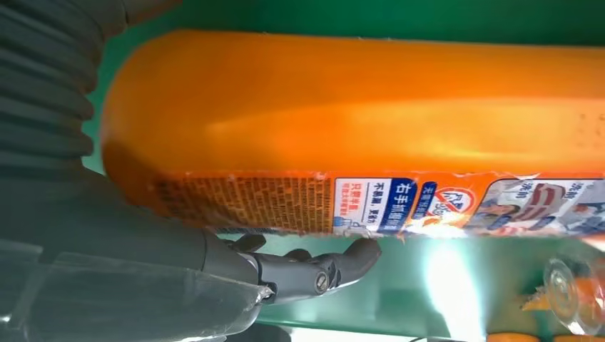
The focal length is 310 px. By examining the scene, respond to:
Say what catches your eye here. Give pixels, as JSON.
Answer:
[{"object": "bottle", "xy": [370, 128]}]

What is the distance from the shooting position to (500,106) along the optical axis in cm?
9.2
